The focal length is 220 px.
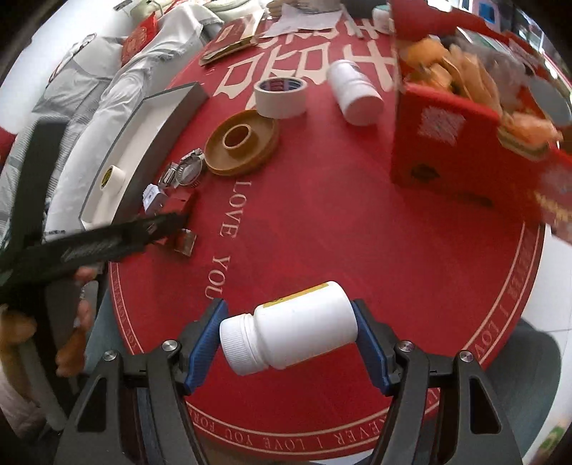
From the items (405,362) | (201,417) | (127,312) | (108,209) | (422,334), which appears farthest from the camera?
(108,209)

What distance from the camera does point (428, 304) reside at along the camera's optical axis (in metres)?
0.129

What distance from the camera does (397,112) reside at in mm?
92

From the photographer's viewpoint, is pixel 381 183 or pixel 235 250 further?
pixel 235 250

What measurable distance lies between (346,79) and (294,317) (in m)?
0.196

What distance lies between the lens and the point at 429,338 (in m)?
0.122

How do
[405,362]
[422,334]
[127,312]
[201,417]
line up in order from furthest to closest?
[127,312]
[201,417]
[422,334]
[405,362]

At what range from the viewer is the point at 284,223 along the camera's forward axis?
17.9 cm

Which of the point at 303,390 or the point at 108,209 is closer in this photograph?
the point at 303,390

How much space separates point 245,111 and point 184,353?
0.775 ft

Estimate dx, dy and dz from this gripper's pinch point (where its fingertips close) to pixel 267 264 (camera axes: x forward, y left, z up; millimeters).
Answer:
(45, 17, 21)

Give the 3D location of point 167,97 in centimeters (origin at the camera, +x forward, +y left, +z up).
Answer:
(29.7, 22.6, 27.4)

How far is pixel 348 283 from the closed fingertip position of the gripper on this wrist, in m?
0.048

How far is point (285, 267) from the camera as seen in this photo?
0.169 metres

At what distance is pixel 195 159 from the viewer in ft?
0.712

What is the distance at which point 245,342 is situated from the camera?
88 mm

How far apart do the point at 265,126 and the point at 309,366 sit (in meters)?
0.220

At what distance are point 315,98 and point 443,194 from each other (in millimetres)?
167

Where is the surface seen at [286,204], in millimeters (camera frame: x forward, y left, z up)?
(183, 2, 34)

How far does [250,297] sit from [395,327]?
4.45 inches

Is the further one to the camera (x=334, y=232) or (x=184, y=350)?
(x=334, y=232)

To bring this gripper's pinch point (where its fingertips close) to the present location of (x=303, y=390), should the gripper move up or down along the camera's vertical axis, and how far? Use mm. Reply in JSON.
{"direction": "down", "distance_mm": 74}

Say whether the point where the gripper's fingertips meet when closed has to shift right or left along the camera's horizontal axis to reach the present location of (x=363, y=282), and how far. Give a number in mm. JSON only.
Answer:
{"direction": "right", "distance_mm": 52}

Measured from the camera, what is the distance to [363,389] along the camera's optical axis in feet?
0.420

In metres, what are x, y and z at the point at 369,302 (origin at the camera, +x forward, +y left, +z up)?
(0.143, -0.057, -0.040)

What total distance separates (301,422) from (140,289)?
8.89 inches

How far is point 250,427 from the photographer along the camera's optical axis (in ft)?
0.470
